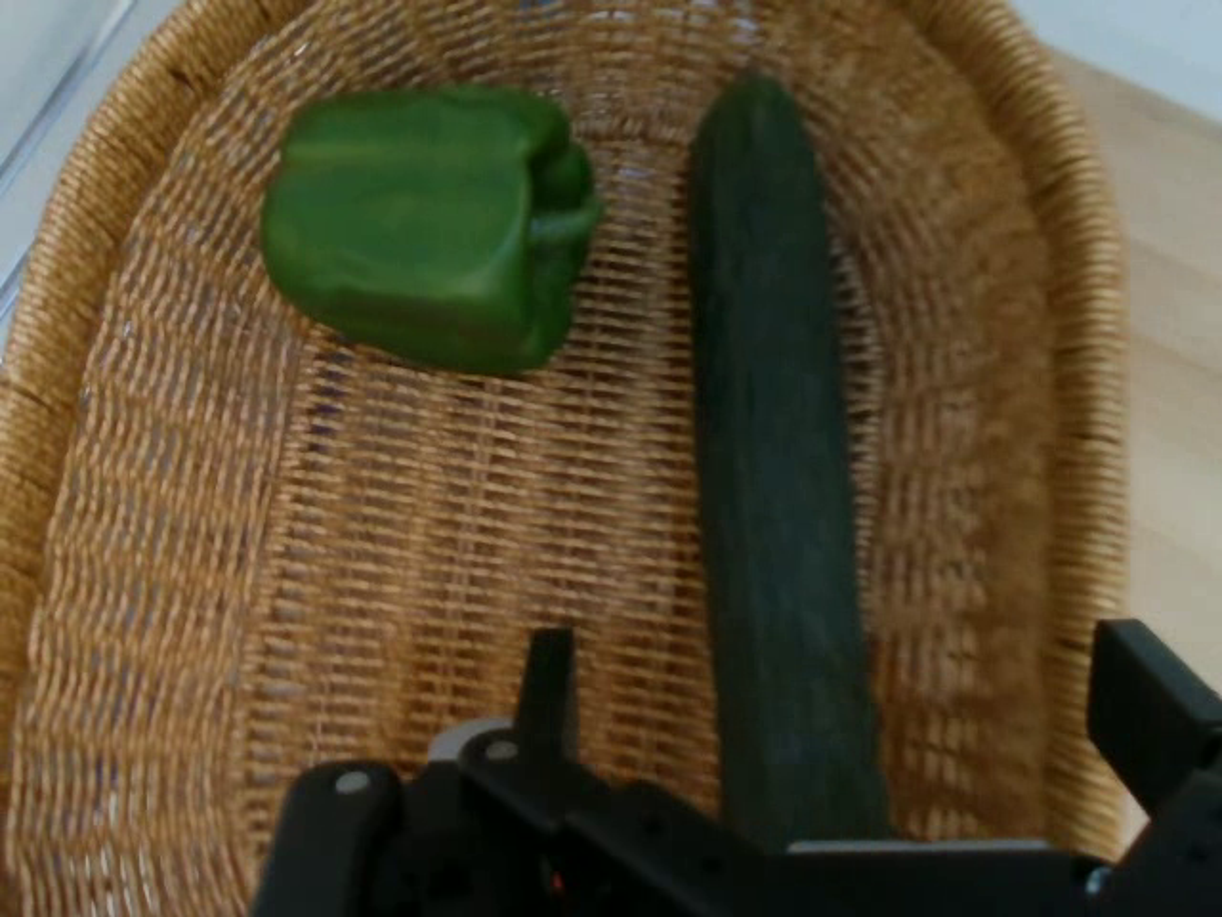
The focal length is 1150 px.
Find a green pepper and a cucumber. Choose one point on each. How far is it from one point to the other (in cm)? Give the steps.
Green pepper: at (430, 220), depth ≈ 28.9 cm
Cucumber: at (774, 478), depth ≈ 27.1 cm
Offset across the image ≈ 10.5 cm
Depth offset = 28.9 − 27.1 = 1.8 cm
Total distance = √(offset across the image² + depth offset²) = √(10.5² + 1.8²) = 10.7 cm
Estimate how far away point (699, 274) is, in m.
0.307
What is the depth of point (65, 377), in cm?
30.1
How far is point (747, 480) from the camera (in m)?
0.273
